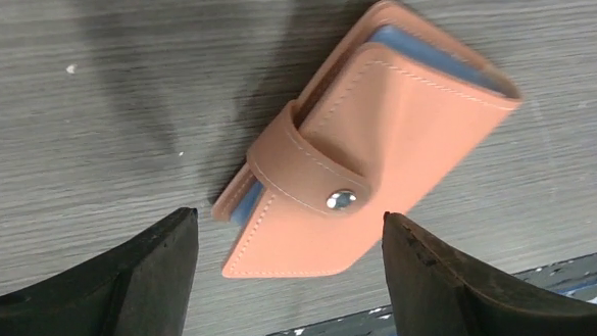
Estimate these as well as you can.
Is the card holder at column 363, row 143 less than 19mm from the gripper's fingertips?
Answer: no
